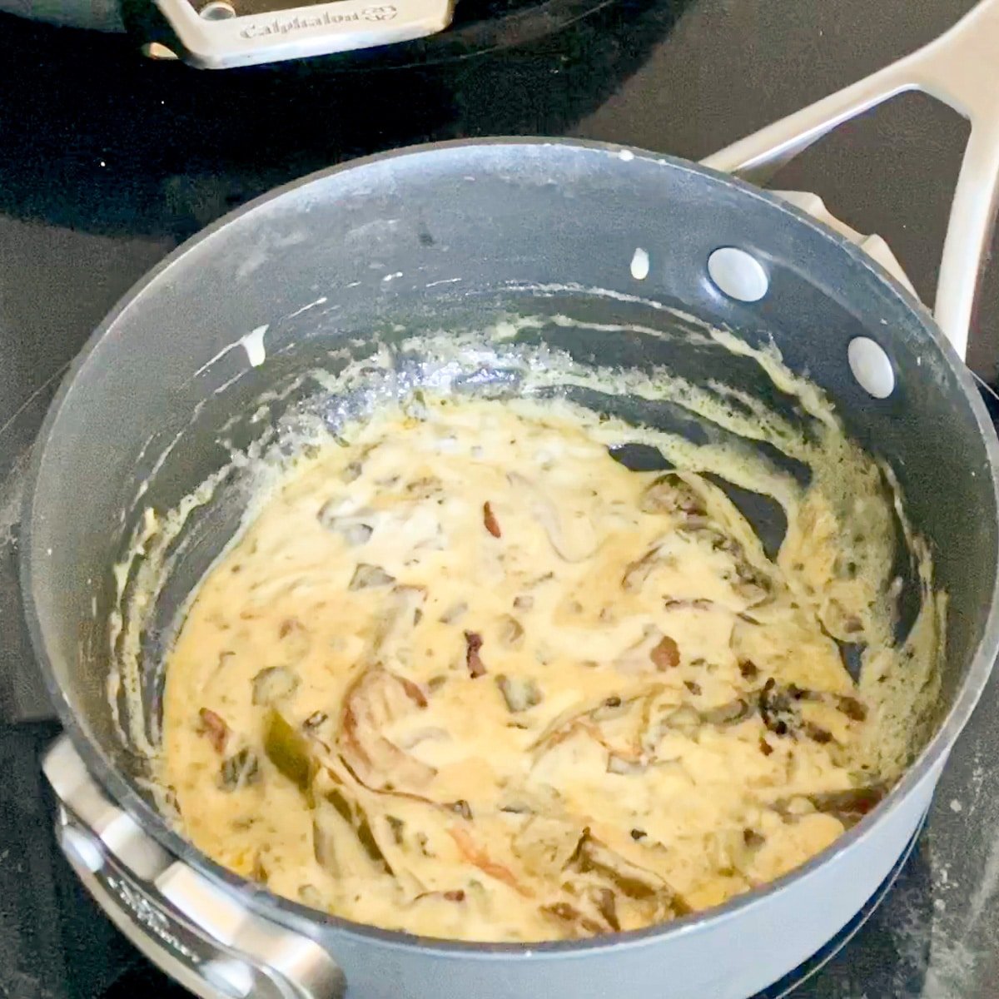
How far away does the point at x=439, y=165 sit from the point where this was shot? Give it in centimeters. 42.7 cm.
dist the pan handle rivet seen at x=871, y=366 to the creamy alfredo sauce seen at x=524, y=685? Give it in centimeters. 10.5 cm.
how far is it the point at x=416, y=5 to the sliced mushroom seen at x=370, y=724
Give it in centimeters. 17.4 cm.
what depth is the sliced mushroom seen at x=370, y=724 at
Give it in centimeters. 42.9 cm.
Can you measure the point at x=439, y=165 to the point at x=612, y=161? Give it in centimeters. 3.8 cm.
